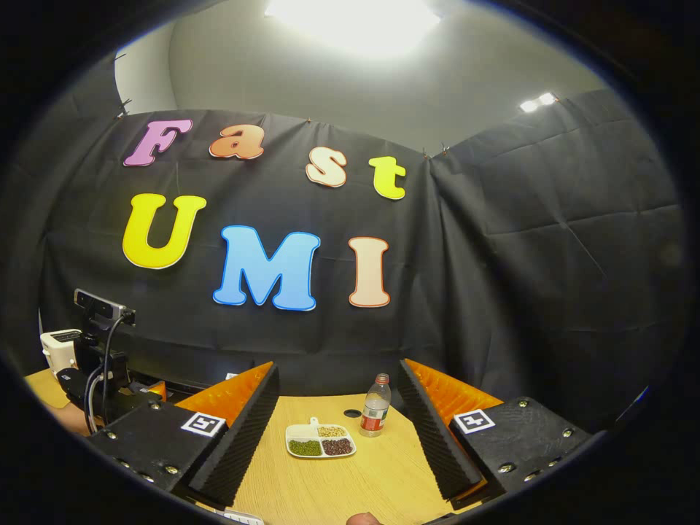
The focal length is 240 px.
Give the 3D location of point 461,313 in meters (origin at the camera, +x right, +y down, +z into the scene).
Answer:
(0.458, 0.230, 0.859)

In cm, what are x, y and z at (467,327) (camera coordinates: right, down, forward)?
(47.5, 29.0, 82.9)

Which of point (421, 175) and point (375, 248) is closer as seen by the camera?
point (375, 248)

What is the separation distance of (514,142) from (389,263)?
936 mm

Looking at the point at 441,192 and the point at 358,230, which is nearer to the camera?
the point at 358,230

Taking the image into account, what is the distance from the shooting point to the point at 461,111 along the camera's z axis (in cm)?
115.8

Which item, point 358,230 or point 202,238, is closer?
point 202,238

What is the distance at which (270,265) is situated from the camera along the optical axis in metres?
0.729

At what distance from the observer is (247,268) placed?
2.285 ft

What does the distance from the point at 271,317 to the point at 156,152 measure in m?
0.920

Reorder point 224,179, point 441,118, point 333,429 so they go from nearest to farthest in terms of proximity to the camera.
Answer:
point 333,429
point 224,179
point 441,118

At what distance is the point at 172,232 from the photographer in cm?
62.0

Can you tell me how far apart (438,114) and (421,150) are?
365 mm

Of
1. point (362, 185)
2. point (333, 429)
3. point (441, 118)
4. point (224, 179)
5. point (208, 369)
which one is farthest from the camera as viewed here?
point (441, 118)

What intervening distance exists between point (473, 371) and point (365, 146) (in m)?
1.278

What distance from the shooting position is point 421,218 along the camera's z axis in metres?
1.038

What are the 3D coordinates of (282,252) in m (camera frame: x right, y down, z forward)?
(-0.222, -0.038, 0.753)

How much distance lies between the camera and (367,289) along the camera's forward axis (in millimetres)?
835

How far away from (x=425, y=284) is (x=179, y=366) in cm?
98.9

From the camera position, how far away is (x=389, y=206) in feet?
3.247

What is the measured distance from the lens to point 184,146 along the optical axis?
0.683 m

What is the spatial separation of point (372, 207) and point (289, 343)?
0.672m

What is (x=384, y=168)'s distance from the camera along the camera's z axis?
1.058m
